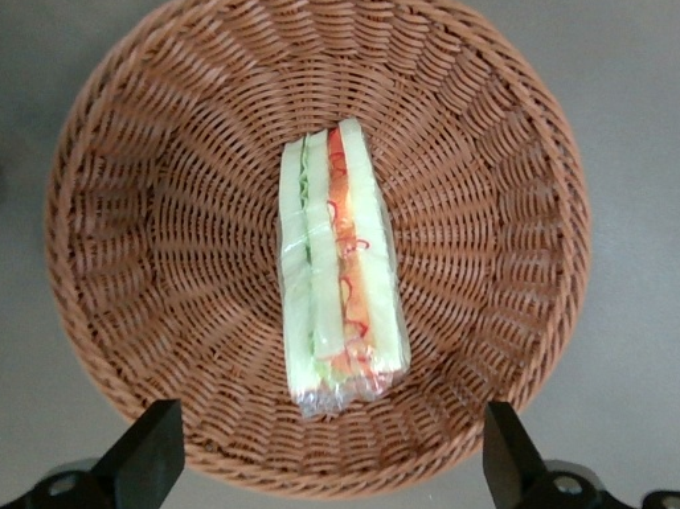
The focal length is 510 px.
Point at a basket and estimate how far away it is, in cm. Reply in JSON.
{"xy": [122, 278], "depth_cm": 30.3}
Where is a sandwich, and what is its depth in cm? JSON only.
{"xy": [339, 273], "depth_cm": 22.8}
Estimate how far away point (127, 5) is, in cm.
30.5
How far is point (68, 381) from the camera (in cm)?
34.0
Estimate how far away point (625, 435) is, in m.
0.355
